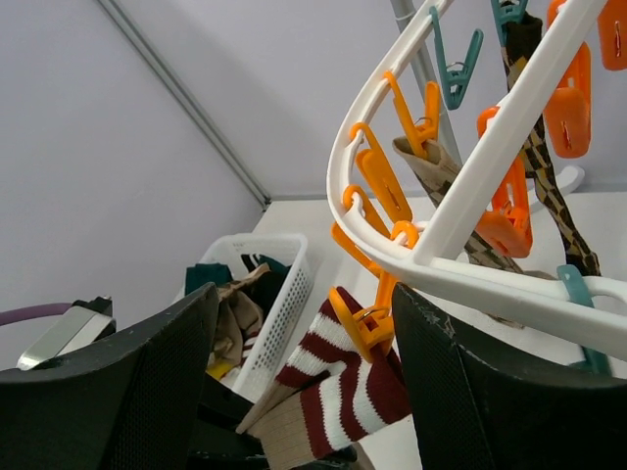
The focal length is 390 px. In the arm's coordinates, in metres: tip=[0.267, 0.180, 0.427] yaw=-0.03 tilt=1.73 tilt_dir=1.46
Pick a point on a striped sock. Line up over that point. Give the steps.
Striped sock: at (329, 399)
Going straight down, the gripper lands at: (354, 354)
Gap right in the picture ≈ -0.019 m
Gap up in the picture ≈ -0.012 m
Picture right, in the arm's axes = (cos(yaw), sin(yaw)) = (cos(-0.03), sin(-0.03)) = (1.000, -0.030)
Picture up, in the arm's axes = (-sin(yaw), cos(yaw)) = (0.030, 1.000)
Move = gap right · picture right + gap up · picture up = -0.019 · (1.000, -0.030) + (-0.012) · (0.030, 1.000) = (-0.019, -0.011) m
Goal = tip + move = (0.267, 0.180) + (-0.019, -0.011) = (0.248, 0.169) m
Length of the move = √((-0.019)² + (-0.011)²) = 0.022 m
Already lined up (within 0.02 m)? 0.022 ≥ 0.02, so no
